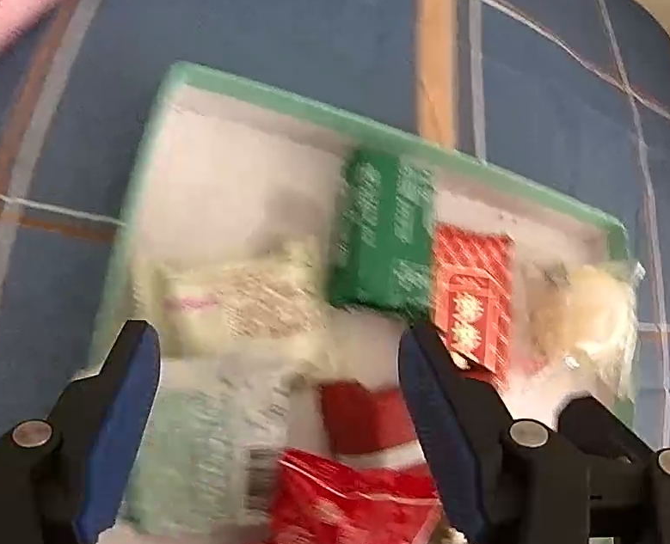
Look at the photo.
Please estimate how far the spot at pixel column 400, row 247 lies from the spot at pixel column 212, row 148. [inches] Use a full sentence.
The spot at pixel column 212, row 148 lies at a distance from the spot at pixel column 400, row 247 of about 3.7 inches.
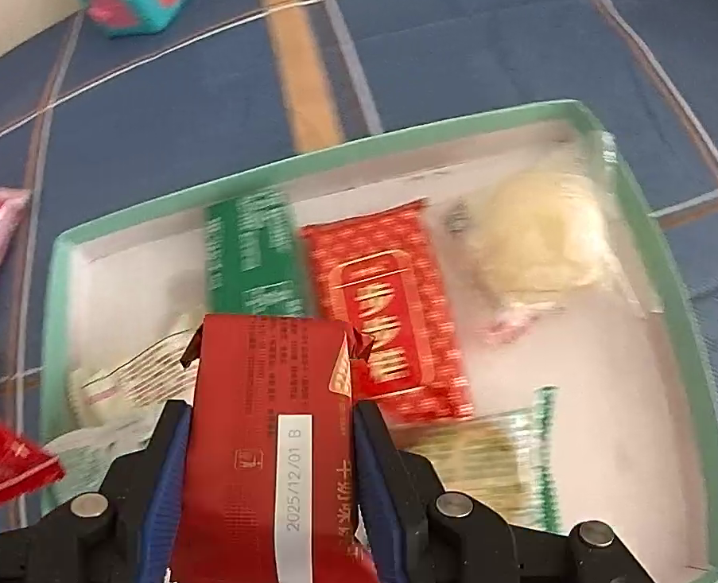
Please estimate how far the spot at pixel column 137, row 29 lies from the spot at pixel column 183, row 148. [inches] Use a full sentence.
The spot at pixel column 183, row 148 lies at a distance from the spot at pixel column 137, row 29 of about 6.1 inches.
